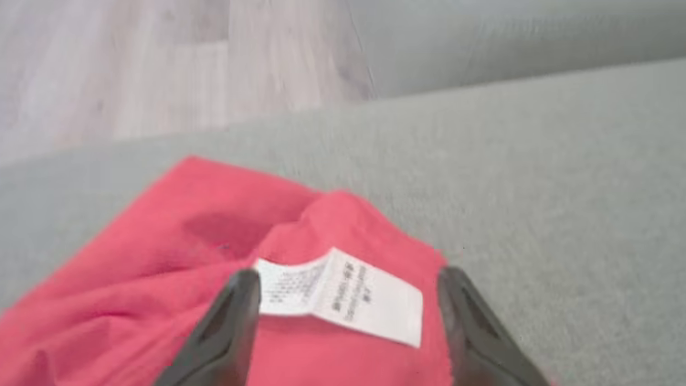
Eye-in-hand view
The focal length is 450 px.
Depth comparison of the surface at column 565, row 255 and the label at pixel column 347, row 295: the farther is the surface at column 565, row 255.
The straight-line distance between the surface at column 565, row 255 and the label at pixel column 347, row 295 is 0.124 m.
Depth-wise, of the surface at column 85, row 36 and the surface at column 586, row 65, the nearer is the surface at column 586, row 65.
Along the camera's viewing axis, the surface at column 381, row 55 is 0.669 m out.
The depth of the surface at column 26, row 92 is 1.024 m.
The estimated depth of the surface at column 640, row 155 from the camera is 0.257 m.
